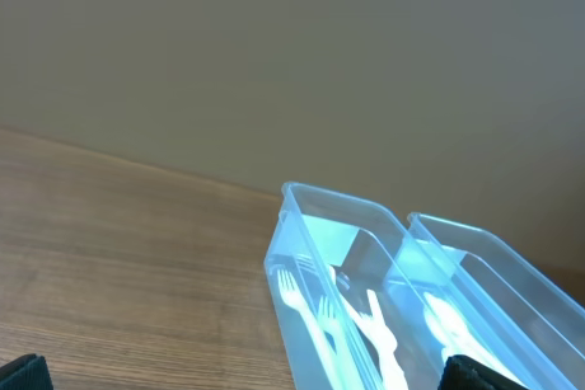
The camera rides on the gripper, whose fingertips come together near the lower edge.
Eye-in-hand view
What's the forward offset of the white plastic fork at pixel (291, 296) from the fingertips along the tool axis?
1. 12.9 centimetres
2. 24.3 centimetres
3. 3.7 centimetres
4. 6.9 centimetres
2
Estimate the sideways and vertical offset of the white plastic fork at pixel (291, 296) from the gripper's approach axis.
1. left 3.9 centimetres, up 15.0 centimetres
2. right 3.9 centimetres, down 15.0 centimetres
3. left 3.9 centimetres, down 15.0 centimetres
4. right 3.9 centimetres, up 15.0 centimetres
2
